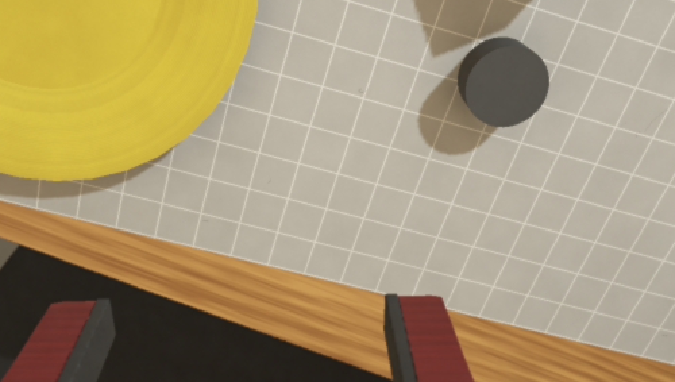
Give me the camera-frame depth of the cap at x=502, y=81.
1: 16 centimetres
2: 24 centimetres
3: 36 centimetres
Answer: 3
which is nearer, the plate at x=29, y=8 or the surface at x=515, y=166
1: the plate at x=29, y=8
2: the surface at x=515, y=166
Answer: 1
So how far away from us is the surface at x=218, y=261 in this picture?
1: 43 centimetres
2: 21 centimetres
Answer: 1
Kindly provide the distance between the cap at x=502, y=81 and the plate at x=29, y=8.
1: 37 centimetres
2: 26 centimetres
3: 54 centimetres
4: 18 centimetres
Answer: 2
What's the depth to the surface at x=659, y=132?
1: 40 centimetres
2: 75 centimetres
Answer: 1
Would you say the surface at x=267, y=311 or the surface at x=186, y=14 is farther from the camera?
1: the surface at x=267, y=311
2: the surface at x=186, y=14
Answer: 1
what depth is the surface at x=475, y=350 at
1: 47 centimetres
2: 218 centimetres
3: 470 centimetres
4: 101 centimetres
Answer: 1
